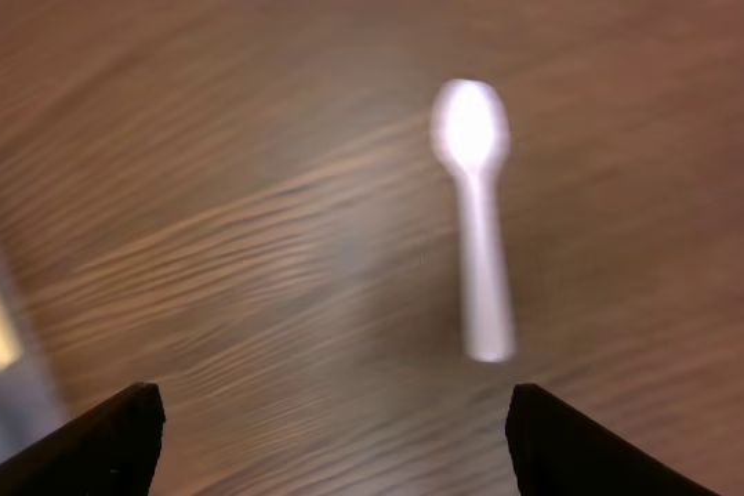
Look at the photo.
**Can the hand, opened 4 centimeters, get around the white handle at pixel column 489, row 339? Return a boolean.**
True

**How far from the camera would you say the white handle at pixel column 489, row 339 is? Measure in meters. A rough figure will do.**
About 0.26 meters

